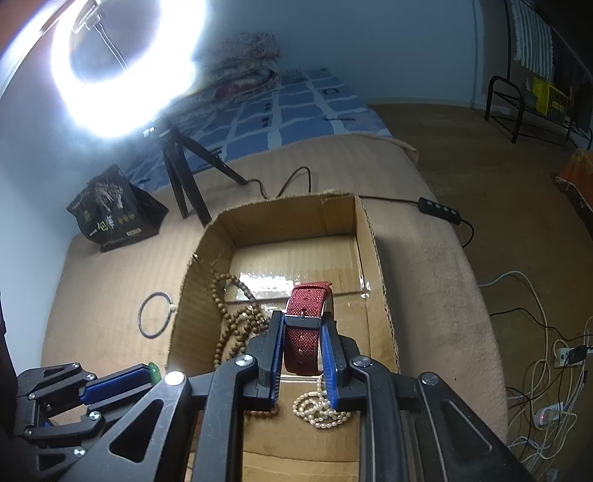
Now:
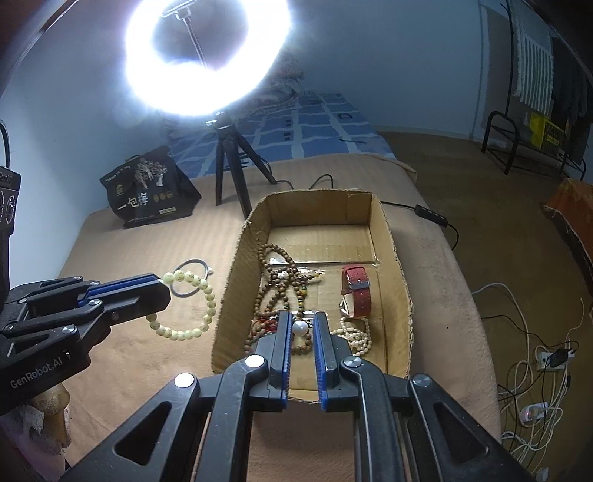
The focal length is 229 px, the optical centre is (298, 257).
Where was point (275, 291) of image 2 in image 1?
[235, 339]
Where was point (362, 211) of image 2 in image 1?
[344, 218]
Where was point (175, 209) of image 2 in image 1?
[140, 230]
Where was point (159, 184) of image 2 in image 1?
[120, 205]
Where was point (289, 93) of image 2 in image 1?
[267, 74]
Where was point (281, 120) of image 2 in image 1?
[260, 104]
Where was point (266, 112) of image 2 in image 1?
[245, 97]
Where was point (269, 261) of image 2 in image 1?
[229, 299]
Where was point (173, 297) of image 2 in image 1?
[142, 337]
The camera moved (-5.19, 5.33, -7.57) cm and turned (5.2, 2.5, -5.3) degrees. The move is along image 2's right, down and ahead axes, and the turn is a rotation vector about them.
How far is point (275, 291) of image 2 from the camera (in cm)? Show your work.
In image 1: (235, 339)
Lens distortion: too large to triangulate
Depth by eye ≈ 28.6 cm
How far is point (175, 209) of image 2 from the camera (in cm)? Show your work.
In image 1: (140, 230)
Lens distortion: too large to triangulate
Depth by eye ≈ 42.5 cm
